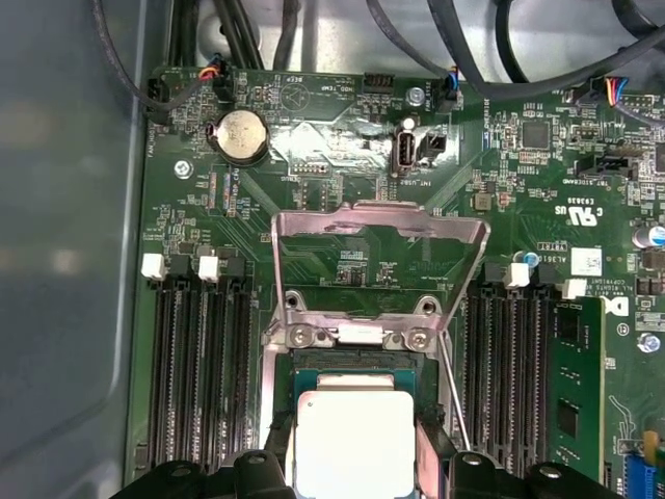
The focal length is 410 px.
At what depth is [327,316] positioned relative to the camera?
162 mm

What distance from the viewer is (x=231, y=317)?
0.164 meters

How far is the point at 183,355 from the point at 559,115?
186mm

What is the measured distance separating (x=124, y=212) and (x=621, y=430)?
22.1cm

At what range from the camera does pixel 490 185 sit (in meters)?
0.171

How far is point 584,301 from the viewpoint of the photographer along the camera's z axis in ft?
0.478

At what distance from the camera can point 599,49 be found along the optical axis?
19.1cm

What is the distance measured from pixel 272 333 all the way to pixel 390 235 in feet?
0.203

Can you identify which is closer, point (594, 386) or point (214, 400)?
point (594, 386)

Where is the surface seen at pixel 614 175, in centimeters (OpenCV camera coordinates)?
(12.0, -3.4, 17.2)

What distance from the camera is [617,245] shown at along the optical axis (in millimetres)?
172

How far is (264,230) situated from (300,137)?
0.041 meters

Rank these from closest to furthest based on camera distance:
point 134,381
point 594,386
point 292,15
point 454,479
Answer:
point 454,479 → point 594,386 → point 134,381 → point 292,15

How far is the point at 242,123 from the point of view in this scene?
16.6 cm

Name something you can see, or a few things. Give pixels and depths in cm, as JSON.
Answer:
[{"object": "single open socket", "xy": [352, 358], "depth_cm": 15.8}]

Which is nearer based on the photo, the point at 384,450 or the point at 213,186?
the point at 384,450

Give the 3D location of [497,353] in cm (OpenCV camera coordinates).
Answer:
(6.7, 4.0, 16.5)

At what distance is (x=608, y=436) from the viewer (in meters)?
0.169
